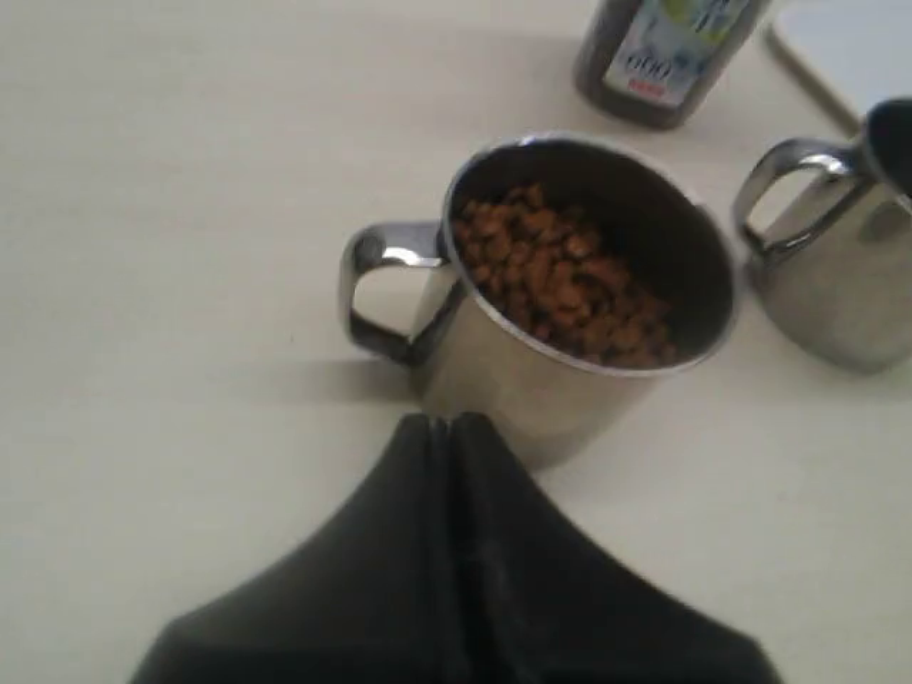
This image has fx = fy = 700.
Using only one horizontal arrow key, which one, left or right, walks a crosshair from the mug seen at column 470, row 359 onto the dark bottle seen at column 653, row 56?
Right

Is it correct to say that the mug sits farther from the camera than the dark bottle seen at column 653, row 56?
No

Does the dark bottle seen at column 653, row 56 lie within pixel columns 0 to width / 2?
No

